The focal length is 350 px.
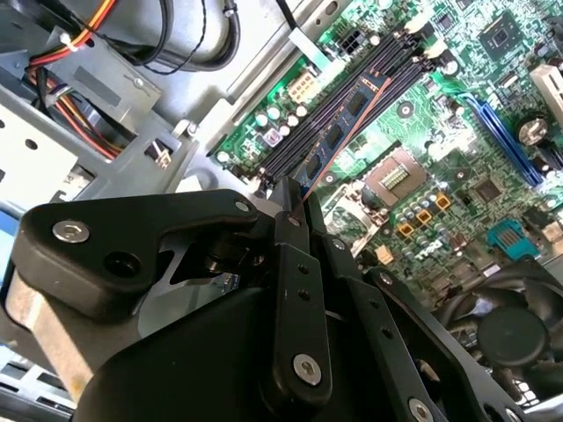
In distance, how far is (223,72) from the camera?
9.80 inches

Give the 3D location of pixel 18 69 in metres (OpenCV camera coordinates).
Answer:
(-0.163, -0.087, 0.213)

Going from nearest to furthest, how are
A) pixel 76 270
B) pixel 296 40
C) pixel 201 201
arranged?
pixel 76 270, pixel 201 201, pixel 296 40

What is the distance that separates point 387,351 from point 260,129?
205mm

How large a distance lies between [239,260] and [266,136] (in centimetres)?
16.0

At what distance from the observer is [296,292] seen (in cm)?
8.0

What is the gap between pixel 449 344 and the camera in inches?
3.66

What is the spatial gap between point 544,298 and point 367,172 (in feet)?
0.48

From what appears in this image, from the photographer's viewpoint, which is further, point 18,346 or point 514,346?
point 514,346

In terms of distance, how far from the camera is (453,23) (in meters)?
0.22

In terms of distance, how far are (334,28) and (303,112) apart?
0.184ft

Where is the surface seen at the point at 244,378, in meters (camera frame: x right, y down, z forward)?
(-0.007, 0.031, 0.063)

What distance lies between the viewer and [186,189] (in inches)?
9.98

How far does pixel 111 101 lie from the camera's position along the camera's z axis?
7.96 inches

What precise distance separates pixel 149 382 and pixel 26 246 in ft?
0.11

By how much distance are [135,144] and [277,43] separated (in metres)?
0.12

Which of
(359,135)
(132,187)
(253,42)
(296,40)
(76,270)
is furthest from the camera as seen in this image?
(359,135)

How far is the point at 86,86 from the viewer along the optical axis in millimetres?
198

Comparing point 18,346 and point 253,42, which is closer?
point 18,346

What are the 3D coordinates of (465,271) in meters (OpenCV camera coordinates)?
(0.172, 0.056, 0.321)

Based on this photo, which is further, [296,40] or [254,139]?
[254,139]

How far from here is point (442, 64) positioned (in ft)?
0.77

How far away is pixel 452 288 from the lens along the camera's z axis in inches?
12.90
